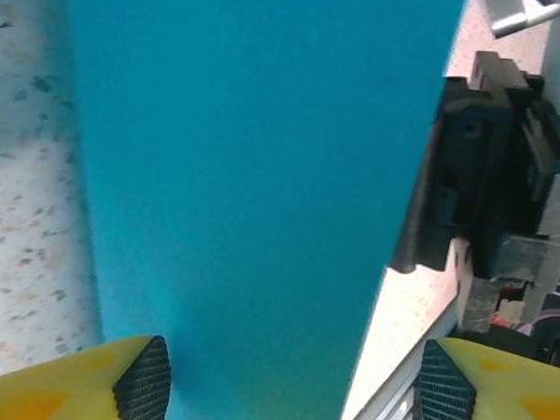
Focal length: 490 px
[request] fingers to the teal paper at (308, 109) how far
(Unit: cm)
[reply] 5.0 centimeters
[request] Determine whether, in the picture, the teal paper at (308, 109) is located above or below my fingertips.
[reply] above
